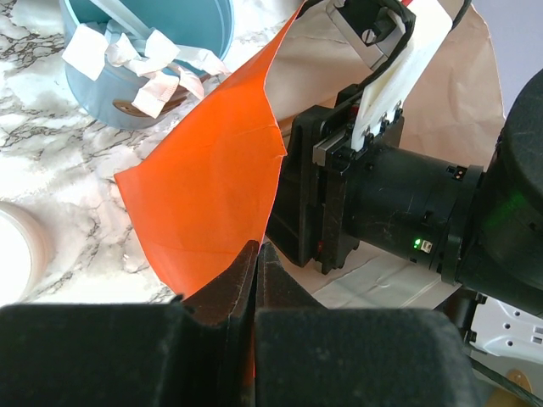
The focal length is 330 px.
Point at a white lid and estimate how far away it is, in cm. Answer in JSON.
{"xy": [23, 248], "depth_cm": 25.3}
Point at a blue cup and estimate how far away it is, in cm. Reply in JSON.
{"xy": [195, 23], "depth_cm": 26.9}
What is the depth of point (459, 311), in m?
0.418
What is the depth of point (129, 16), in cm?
25.2
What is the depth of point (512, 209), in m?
0.115
